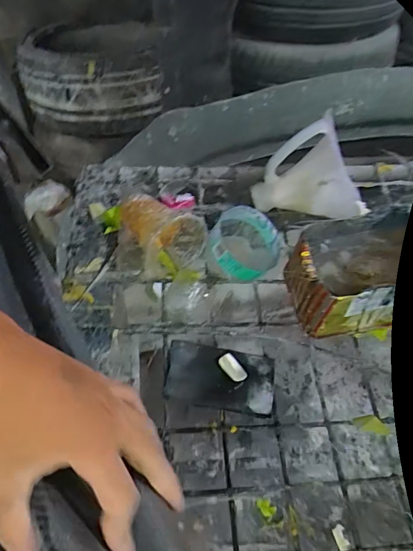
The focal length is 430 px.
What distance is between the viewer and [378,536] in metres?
0.986

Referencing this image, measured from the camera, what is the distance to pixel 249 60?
1.220m

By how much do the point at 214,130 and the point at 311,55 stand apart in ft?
1.283

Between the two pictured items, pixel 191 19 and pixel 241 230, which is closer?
pixel 241 230

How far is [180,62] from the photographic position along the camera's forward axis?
115.7 centimetres

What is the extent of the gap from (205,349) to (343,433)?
0.790m

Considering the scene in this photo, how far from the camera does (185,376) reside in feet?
1.453

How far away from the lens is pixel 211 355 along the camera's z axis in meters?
0.460

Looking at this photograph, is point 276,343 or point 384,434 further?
point 276,343

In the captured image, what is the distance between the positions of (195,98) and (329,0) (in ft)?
1.314

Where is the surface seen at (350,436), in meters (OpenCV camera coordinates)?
(0.365, 0.411, 1.086)

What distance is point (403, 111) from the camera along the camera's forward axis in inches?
42.01

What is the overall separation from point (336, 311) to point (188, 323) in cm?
15.7

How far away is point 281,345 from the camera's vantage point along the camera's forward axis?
1.232 m

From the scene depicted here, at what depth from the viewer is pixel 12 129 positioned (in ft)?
3.319

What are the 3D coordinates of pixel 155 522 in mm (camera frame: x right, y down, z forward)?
(-34, 165, 286)

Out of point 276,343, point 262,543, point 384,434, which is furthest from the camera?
point 276,343

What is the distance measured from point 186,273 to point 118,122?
981 mm

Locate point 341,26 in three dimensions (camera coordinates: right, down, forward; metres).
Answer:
(0.353, -0.653, 1.121)

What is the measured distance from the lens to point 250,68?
1.238m

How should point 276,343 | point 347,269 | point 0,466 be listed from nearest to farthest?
point 0,466, point 347,269, point 276,343

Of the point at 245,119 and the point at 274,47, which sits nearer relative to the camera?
the point at 245,119

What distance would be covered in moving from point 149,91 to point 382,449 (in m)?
1.174
